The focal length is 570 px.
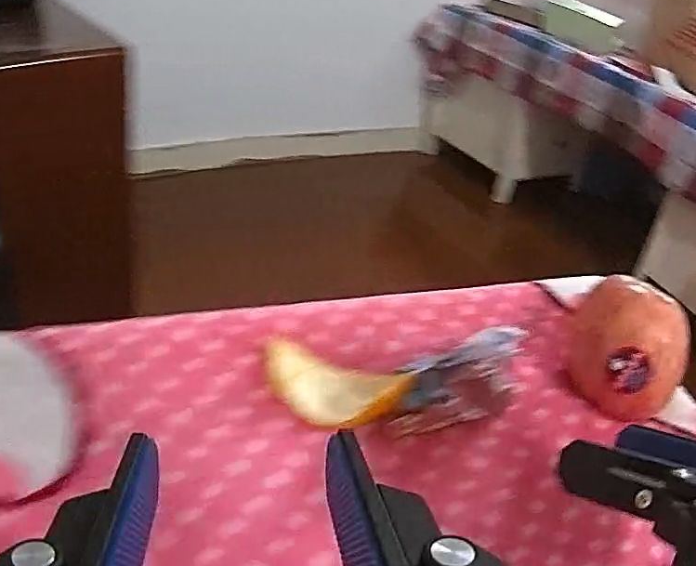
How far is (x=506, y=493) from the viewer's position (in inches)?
10.27

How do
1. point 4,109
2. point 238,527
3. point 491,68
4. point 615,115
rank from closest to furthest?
point 238,527, point 4,109, point 615,115, point 491,68

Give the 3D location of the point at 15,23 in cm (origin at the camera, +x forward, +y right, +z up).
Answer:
(73.2, -50.8, 42.5)

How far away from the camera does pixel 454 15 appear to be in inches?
65.37

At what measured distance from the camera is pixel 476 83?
5.602 ft

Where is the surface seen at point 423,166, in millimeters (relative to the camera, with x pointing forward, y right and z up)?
(1901, 260, 388)

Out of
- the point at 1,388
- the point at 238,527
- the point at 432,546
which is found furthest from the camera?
the point at 1,388

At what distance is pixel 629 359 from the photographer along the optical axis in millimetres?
286

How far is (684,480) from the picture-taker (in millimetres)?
137

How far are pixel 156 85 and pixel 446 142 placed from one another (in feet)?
3.43

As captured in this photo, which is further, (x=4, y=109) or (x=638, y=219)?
(x=638, y=219)

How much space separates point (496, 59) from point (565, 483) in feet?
5.31

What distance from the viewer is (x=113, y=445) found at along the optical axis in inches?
9.34

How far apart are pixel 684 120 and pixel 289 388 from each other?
1268 millimetres

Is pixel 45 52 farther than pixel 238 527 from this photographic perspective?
Yes

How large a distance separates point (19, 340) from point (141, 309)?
85.7 centimetres

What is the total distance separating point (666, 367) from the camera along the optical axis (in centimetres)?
28.2

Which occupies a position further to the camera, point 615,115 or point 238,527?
point 615,115

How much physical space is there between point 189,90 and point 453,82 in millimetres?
853

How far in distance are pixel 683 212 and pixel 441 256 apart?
2.124ft

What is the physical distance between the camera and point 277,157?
1730 mm

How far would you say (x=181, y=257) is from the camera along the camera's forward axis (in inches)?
48.95

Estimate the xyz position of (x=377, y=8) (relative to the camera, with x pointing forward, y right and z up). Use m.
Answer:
(1.595, 0.116, 0.823)
